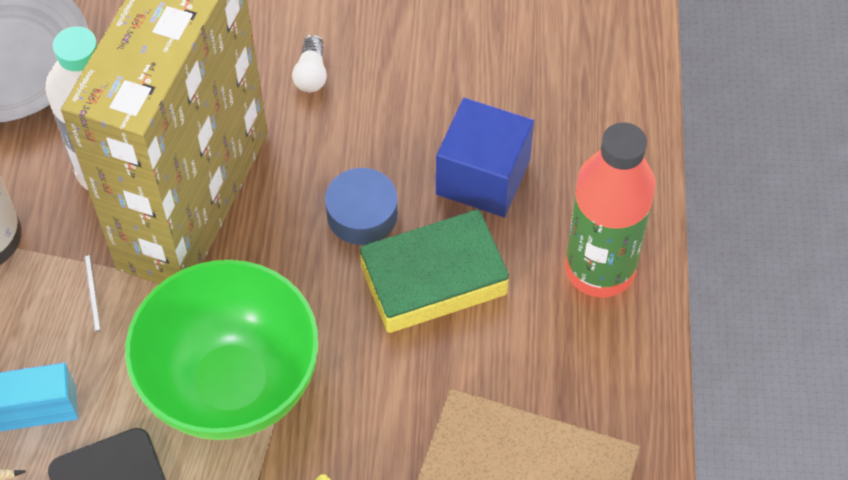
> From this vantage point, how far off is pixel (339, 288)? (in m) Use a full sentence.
From the viewpoint of this photo, pixel (339, 288) is 1.20 meters away.
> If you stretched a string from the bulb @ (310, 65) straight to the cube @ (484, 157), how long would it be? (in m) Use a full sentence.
The bulb @ (310, 65) and the cube @ (484, 157) are 0.18 meters apart.
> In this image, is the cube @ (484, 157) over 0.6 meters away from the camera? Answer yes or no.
yes
